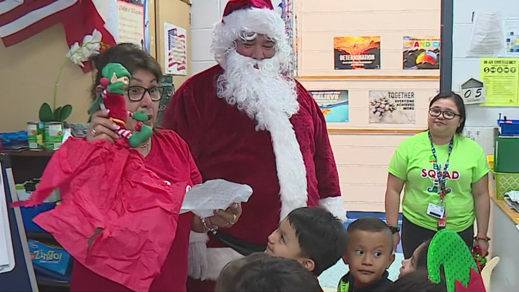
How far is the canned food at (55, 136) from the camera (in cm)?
219.3
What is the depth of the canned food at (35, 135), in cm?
218.4
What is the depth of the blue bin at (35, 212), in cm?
212.1
